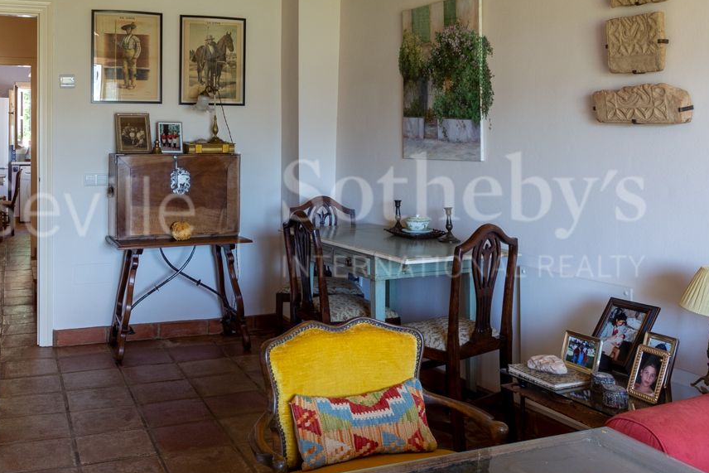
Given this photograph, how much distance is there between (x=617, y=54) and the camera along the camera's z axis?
3330mm

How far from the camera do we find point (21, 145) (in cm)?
1427

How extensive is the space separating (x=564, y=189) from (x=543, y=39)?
2.40 ft

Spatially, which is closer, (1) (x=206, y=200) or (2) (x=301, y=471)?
(2) (x=301, y=471)

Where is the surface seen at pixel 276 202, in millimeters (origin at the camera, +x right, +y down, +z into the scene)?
(-624, -271, 6050)

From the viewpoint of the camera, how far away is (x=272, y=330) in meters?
6.04

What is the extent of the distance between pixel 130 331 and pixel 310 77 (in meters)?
2.26

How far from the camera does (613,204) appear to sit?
136 inches

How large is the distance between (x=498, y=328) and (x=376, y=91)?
6.24 feet

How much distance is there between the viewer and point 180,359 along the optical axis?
17.2 feet

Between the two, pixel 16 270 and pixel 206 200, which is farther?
pixel 16 270

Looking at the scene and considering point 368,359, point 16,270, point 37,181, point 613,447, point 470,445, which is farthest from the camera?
point 16,270

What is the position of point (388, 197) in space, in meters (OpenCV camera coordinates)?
(0.21, -0.26, 5.14)

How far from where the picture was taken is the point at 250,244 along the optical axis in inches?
236

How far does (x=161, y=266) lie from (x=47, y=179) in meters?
1.03

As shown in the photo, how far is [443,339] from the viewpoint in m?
3.87

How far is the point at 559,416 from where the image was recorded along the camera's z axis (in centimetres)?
293

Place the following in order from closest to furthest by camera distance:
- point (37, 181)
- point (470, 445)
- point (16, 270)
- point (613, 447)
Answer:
point (613, 447)
point (470, 445)
point (37, 181)
point (16, 270)

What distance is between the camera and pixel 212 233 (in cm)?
554

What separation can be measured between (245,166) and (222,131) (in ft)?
1.07

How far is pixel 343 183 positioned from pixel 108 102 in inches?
70.2

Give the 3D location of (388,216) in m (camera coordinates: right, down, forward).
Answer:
(0.21, -0.14, 5.15)

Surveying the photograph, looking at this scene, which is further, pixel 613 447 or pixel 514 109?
pixel 514 109
